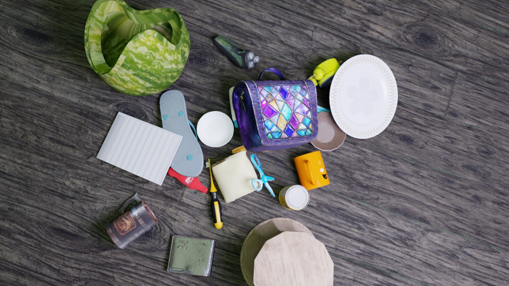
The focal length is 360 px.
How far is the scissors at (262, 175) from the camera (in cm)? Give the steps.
Opposite edges: (251, 154), (275, 196)
True span across the line of sight ≈ 13.2 cm
Span in pixels = √((275 - 251)² + (196 - 154)²) = 48 px
Depth = focal length · true span / span in pixels = 360 · 13.2 / 48 = 99.0 cm
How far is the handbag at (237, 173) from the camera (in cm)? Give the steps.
Opposite edges: (226, 157), (244, 196)
True span across the line of sight ≈ 11.7 cm
Span in pixels = √((244 - 226)² + (196 - 157)²) = 43 px
Depth = focal length · true span / span in pixels = 360 · 11.7 / 43 = 98.0 cm
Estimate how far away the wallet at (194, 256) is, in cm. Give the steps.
Opposite edges: (169, 253), (212, 259)
True span across the line of sight ≈ 11.8 cm
Span in pixels = √((212 - 169)² + (259 - 253)²) = 43 px
Depth = focal length · true span / span in pixels = 360 · 11.8 / 43 = 98.8 cm
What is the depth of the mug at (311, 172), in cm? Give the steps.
Opposite edges: (306, 153), (316, 188)
True span across the line of sight ≈ 10.0 cm
Span in pixels = √((316 - 306)² + (188 - 153)²) = 36 px
Depth = focal length · true span / span in pixels = 360 · 10.0 / 36 = 100.0 cm
